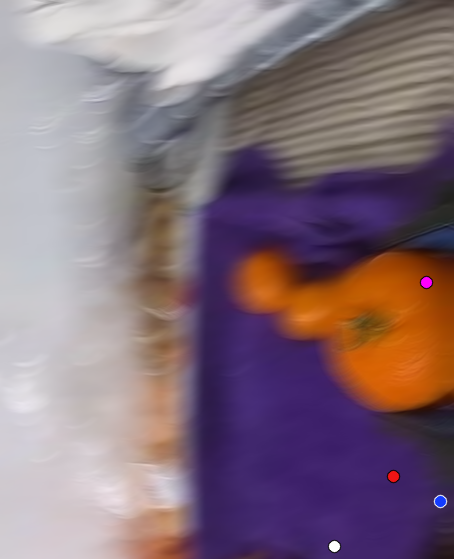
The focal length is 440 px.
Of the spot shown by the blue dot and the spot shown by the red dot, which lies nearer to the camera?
the spot shown by the blue dot

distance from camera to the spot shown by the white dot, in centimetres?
25.3 centimeters

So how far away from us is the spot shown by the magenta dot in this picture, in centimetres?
9.2 centimeters

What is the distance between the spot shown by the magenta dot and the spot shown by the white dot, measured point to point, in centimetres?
24.3 centimeters

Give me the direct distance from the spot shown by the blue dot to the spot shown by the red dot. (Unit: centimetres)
4.3 centimeters

